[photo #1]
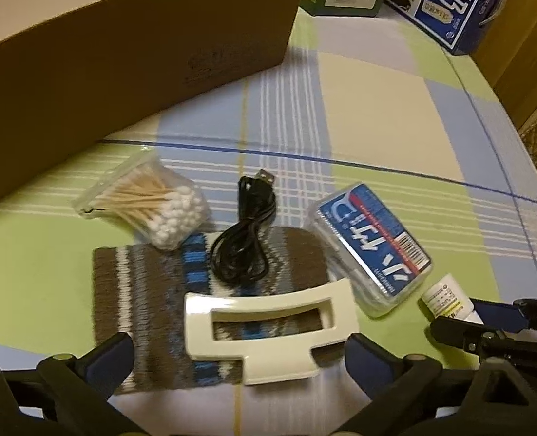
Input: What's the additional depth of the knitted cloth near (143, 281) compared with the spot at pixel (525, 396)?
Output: 12.8cm
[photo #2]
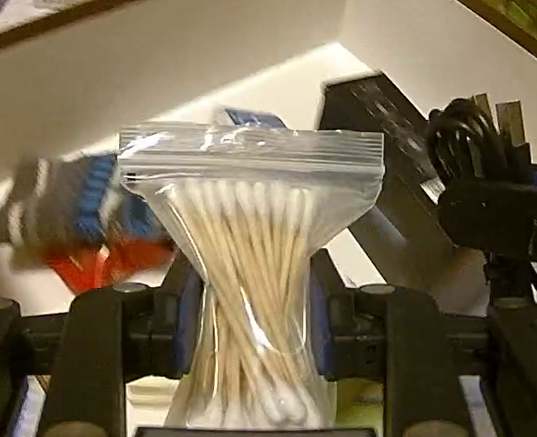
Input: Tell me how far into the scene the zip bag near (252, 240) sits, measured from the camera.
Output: 14.3cm
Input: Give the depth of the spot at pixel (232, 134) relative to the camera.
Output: 16.4cm
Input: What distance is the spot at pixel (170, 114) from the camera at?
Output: 43.1cm
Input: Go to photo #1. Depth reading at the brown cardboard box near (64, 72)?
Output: 19.0cm
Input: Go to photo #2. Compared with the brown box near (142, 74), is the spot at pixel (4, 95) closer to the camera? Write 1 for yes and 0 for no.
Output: 1
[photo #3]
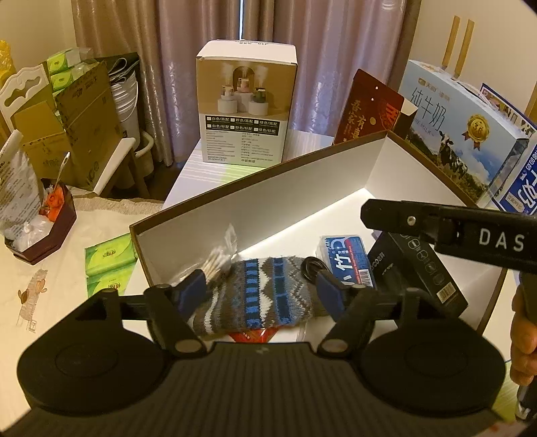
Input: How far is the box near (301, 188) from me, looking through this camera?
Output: 27.8cm
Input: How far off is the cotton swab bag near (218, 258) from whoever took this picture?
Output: 24.2cm
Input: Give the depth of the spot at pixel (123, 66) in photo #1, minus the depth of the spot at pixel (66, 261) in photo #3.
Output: -31.3cm
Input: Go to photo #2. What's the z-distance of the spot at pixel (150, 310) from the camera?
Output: 10.9cm
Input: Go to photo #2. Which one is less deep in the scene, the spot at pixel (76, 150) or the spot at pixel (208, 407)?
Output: the spot at pixel (208, 407)
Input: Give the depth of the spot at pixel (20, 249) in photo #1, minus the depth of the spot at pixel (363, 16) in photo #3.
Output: -62.6cm
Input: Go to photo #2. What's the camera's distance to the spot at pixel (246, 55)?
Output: 44.1cm
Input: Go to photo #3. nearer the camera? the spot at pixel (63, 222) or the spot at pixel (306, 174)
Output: the spot at pixel (306, 174)
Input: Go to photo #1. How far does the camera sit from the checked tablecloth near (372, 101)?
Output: 35.5cm
